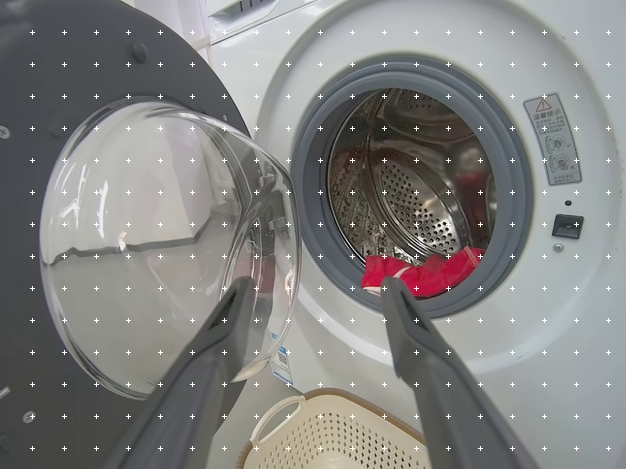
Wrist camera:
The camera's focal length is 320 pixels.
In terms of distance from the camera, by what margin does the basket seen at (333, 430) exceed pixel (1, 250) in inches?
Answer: Depth-wise, the basket seen at (333, 430) exceeds pixel (1, 250) by 14.9 in.
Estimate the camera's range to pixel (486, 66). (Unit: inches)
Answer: The image puts pixel (486, 66) at a depth of 11.6 in.
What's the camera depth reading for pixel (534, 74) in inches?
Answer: Measured from the camera, pixel (534, 74) is 10.7 in away.
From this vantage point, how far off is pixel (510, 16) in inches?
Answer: Seen from the camera, pixel (510, 16) lies at a depth of 10.4 in.
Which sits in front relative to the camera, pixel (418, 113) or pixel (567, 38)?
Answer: Pixel (418, 113) and pixel (567, 38) differ in depth, and the closer of them is pixel (567, 38).
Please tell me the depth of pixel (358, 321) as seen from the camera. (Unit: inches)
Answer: The scene depth at pixel (358, 321) is 20.6 in.
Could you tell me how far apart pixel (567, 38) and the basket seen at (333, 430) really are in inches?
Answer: In the real scene, pixel (567, 38) and the basket seen at (333, 430) are separated by 24.0 in, point to point.
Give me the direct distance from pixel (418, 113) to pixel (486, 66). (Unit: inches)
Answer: The real-world distance between pixel (418, 113) and pixel (486, 66) is approximately 15.6 in.
